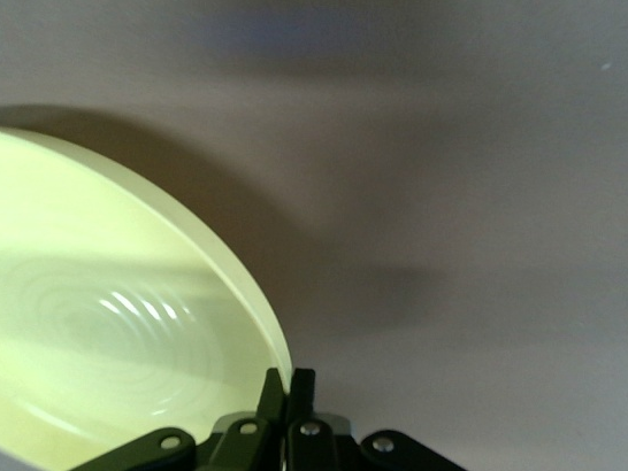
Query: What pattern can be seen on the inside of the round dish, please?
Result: Faint concentric rings
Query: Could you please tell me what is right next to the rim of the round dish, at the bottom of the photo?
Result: A black gripper
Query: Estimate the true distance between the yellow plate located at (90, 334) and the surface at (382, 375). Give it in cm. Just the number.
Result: 12.4
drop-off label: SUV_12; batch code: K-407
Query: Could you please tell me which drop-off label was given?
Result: SUV_12
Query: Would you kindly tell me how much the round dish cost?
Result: I'm sorry, but the photo can't show how much the dish cost.
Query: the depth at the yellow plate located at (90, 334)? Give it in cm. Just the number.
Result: 17.8
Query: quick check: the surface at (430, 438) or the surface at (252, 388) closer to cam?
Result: surface at (252, 388)
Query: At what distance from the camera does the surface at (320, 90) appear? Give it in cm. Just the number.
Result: 13.7
